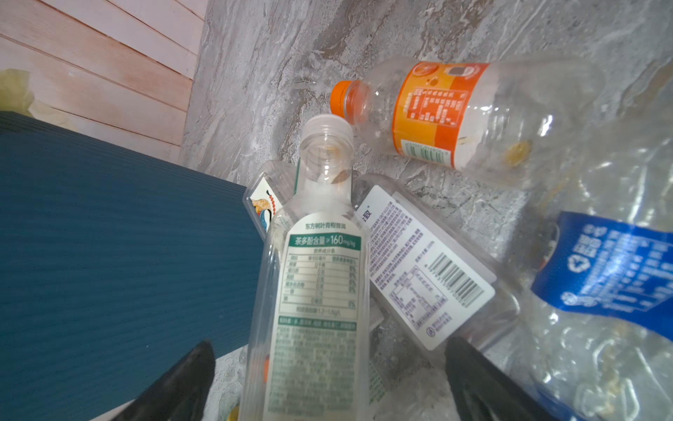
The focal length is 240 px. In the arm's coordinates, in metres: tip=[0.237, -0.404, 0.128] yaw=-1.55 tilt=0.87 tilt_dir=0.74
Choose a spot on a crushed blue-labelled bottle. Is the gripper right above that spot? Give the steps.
Crushed blue-labelled bottle: pixel (597, 312)
Where the gripper would land: (346, 344)
Offset right in the image ≈ 0.090 m
Offset up in the image ≈ 0.012 m
Image right, in the arm's axes = (cos(yaw), sin(yaw)) = (cos(-1.55), sin(-1.55)) = (0.021, -1.000)
Image up, in the arm's axes = (-sin(yaw), cos(yaw)) = (1.000, 0.021)
Move = offset right * image right + offset up * image up = 0.090 * (0.021, -1.000) + 0.012 * (1.000, 0.021) = (0.014, -0.090) m
New position = tip + move = (0.237, -0.404) + (0.014, -0.090) = (0.251, -0.494) m
Distance to move = sqrt(0.014^2 + (-0.090)^2) = 0.091 m
Lined up (within 0.02 m)? 0.091 >= 0.02, so no
